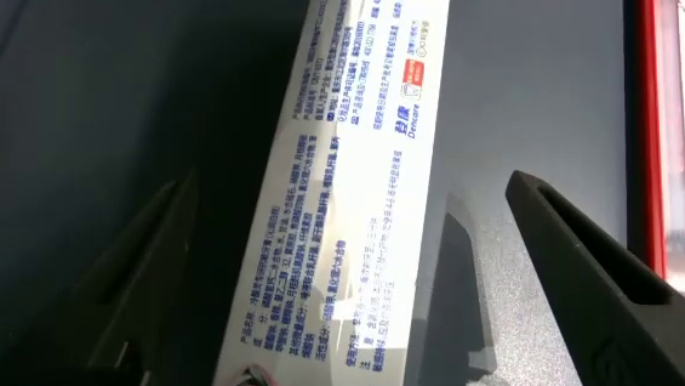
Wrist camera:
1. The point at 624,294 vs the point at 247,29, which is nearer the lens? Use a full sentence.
Looking at the point at 624,294 and the point at 247,29, the camera sits closer to the point at 624,294.
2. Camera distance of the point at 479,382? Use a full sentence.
In this image, the depth of the point at 479,382 is roughly 13.5 centimetres.
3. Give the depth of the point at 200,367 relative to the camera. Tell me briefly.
The point at 200,367 sits 14.7 centimetres from the camera.
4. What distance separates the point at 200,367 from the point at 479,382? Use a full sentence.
In the real scene, the point at 200,367 and the point at 479,382 are separated by 10.0 centimetres, point to point.
